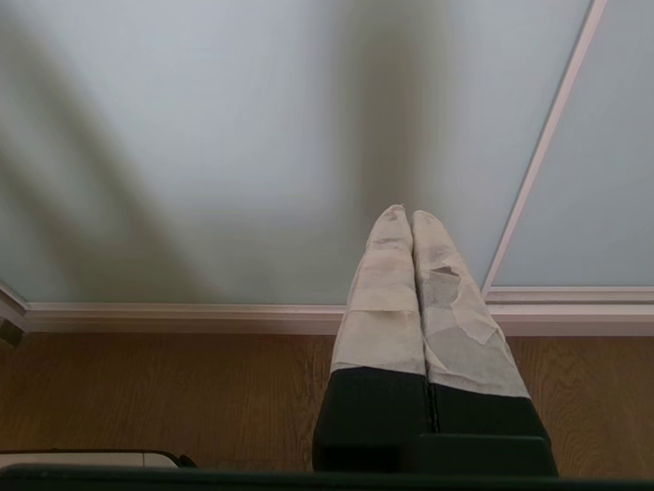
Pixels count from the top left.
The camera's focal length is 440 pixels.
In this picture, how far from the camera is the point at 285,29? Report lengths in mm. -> about 380 millimetres
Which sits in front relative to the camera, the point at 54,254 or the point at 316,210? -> the point at 316,210
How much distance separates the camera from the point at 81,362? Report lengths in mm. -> about 823 millimetres
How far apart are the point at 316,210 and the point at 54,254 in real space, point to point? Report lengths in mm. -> about 411 millimetres
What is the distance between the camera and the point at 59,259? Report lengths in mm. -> about 700 millimetres
